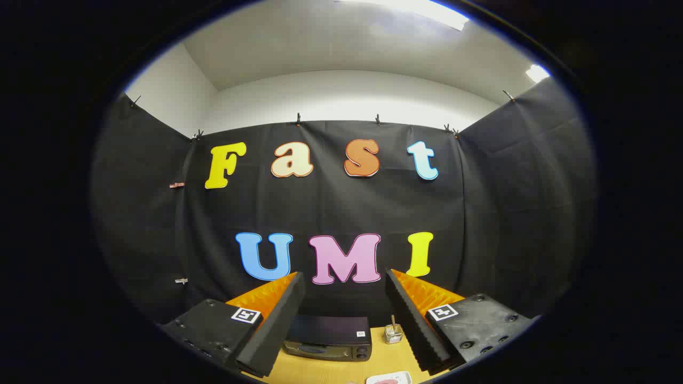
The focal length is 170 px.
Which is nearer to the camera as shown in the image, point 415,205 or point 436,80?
point 415,205

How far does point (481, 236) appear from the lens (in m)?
0.781

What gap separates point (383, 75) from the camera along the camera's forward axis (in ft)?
4.982

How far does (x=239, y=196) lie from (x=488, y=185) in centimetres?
147.6

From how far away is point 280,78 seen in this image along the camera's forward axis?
1434mm

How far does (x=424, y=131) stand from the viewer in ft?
3.243

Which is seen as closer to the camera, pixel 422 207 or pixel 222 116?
pixel 422 207

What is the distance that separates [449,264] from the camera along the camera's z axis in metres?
0.799

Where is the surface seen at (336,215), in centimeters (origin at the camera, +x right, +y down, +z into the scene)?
(-4.8, 11.2, 82.5)

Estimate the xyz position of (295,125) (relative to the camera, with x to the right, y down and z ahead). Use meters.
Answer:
(-0.307, -0.483, 0.934)

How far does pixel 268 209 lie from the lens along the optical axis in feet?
2.660

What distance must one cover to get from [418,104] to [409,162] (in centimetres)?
103.1

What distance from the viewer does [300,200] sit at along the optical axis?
0.835 m

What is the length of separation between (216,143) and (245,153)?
0.303 meters

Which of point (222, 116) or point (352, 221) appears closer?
point (352, 221)

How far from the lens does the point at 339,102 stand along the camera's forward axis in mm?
1335

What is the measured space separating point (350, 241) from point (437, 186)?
60.4cm
